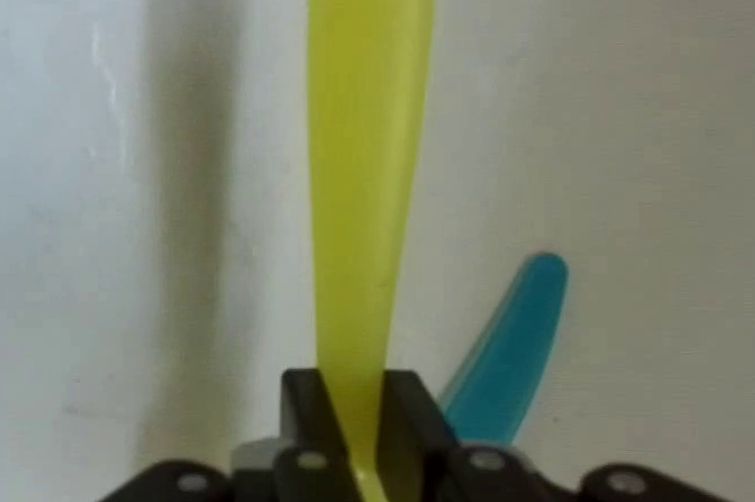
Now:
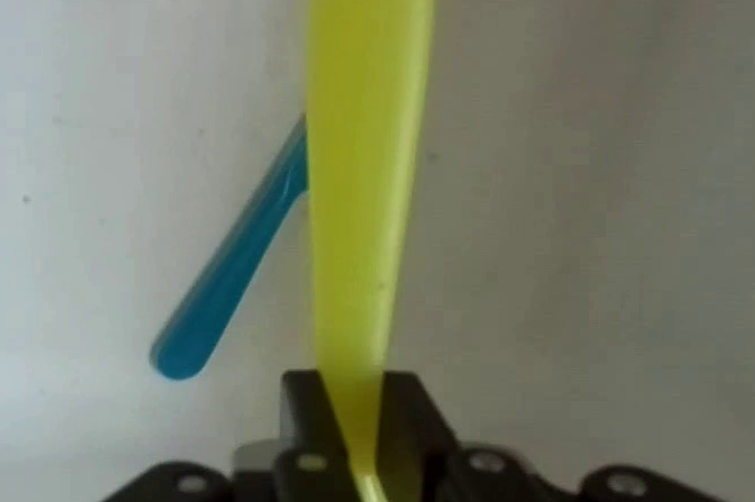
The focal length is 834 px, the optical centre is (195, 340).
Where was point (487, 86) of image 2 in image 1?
[715, 401]
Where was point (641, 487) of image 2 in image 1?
on the gripper
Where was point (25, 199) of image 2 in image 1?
out of view
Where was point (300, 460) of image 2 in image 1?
on the gripper
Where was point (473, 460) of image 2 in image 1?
on the gripper
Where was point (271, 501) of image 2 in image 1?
on the gripper
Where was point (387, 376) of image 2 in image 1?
on the gripper
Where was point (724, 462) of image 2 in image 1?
out of view
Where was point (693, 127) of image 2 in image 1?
out of view
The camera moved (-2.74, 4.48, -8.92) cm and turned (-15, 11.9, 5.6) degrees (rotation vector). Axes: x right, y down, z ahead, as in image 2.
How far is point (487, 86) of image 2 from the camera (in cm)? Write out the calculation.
In image 1: (715, 401)
Lens distortion: small
Without the rotation = (715, 401) rotated by (15, -11.9, -5.6) degrees = (500, 145)
Parallax in y = 145 - 86 = 59 px
Pixels from centre = 145 - 340 = -195 px
Depth = (focal length * move down - pixels from centre * move ahead) / parallax = (834 * 4.48 - (-195) * (-8.92)) / 59 = (3736.32 - 1739.4) / 59 = 1996.92 / 59 = 33.8 cm
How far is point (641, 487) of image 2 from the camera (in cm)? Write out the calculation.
In image 1: it moves with the camera, so can't triangulate
Estimated depth ~ 11.8 cm
